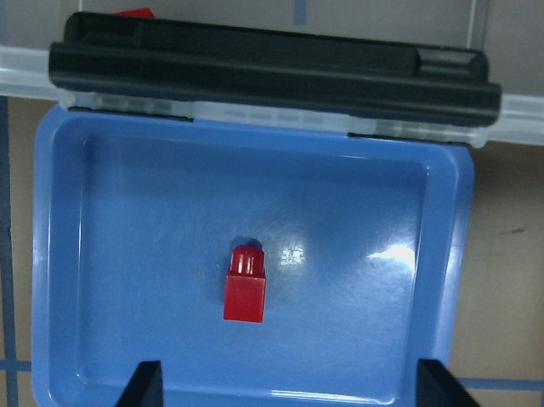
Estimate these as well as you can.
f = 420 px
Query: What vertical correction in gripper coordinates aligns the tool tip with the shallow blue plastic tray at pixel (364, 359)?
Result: It's 0.088 metres down in the gripper's frame.
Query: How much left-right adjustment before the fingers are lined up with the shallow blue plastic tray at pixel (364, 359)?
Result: Just about 0.079 metres right.
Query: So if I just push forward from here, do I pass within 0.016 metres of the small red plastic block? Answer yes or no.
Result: No.
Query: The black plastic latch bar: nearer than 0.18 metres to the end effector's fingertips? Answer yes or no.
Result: Yes.
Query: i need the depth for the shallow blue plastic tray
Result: It's roughly 0.361 metres from the lens.
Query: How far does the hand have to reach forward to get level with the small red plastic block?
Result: 0.157 metres in the pointing direction.
